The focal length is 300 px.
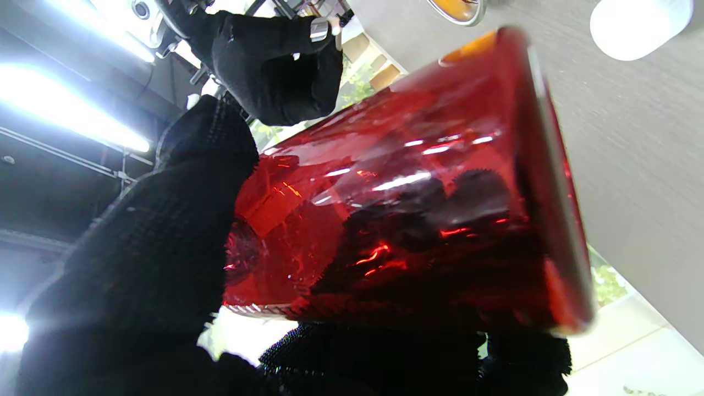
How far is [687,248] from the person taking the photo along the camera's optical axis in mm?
215

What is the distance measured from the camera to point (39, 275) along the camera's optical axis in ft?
6.558

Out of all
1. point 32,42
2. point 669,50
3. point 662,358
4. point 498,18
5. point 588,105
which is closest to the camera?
point 669,50

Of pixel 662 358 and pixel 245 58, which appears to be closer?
pixel 245 58

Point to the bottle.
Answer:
(413, 209)

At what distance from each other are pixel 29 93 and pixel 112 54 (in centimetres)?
124.9

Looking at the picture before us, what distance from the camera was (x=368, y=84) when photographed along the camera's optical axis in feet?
2.802

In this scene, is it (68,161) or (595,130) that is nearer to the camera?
(595,130)

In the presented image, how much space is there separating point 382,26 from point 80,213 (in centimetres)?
287.5

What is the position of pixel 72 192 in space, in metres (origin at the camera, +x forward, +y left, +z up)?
(2.405, 2.199, 0.144)

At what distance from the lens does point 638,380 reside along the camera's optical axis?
34.2 cm

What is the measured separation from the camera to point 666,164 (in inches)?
7.04

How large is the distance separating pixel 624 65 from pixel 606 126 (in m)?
0.061

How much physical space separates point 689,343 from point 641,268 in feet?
0.371

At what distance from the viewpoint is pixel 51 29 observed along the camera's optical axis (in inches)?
97.48

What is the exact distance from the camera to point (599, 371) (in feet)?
1.196

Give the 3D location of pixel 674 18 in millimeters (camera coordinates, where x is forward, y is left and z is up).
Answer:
(115, -130, 75)

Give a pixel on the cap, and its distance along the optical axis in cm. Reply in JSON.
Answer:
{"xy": [638, 25], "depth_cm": 12.2}

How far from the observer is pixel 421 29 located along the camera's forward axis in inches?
16.43
